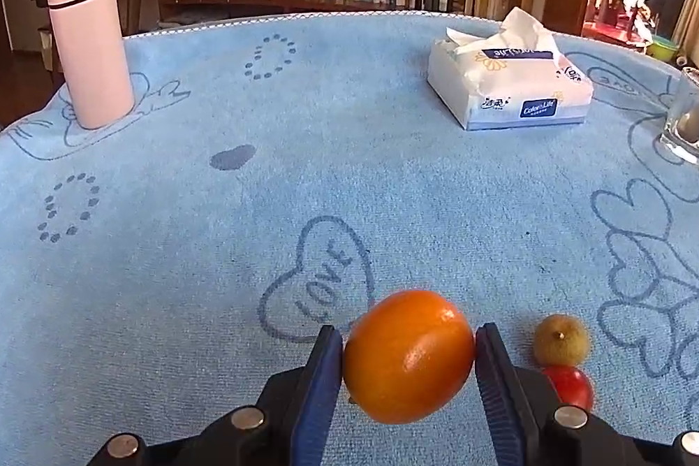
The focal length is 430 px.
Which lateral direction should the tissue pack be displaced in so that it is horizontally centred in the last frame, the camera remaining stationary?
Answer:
Left.
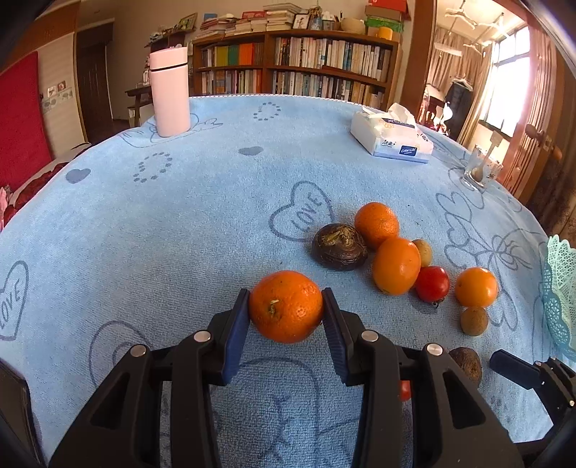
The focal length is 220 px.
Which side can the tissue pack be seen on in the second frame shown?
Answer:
Right.
